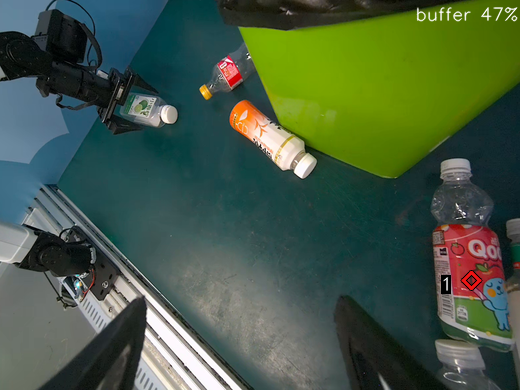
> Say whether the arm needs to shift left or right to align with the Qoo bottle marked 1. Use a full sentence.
To reach the Qoo bottle marked 1, the hand has to go right.
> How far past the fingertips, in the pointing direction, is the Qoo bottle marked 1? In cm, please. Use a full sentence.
The fingertips would come level with the Qoo bottle marked 1 after a forward move of 11.5 cm.
